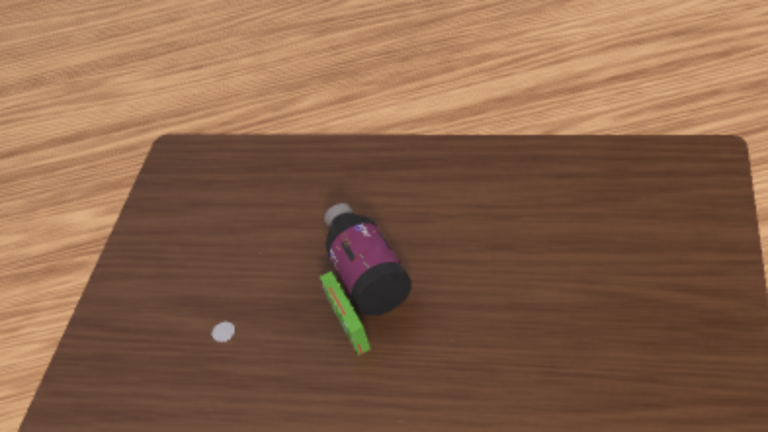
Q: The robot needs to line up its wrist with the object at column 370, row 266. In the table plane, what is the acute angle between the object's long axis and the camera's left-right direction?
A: 65 degrees.
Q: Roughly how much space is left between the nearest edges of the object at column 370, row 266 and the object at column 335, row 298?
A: 0.6 cm.
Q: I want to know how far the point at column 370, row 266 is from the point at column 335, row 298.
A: 4.5 cm.
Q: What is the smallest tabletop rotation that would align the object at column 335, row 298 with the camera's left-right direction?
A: 64 degrees.
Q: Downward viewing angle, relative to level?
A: 49 degrees.
